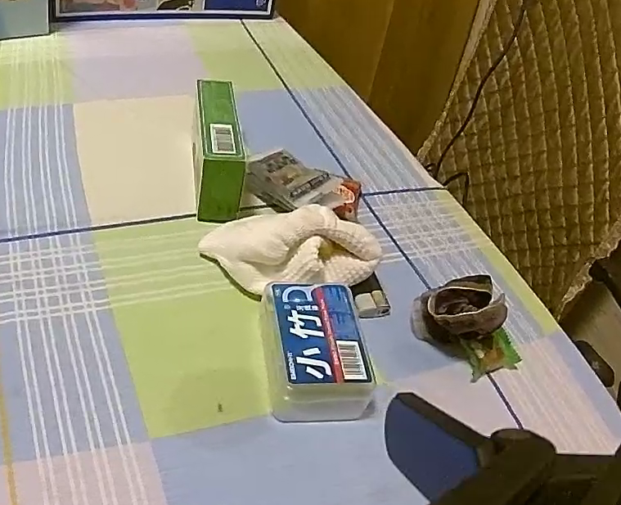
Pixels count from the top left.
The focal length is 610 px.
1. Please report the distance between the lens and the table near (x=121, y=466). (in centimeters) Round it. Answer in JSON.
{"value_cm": 29}
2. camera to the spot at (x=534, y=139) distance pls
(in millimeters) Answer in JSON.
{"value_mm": 912}
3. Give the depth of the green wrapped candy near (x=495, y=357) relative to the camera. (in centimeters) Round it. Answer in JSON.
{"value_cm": 39}
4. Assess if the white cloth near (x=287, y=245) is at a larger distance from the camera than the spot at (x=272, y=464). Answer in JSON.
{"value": true}
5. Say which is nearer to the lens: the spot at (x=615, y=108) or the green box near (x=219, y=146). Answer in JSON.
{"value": "green box near (x=219, y=146)"}
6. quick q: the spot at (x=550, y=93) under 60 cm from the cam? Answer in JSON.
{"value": false}
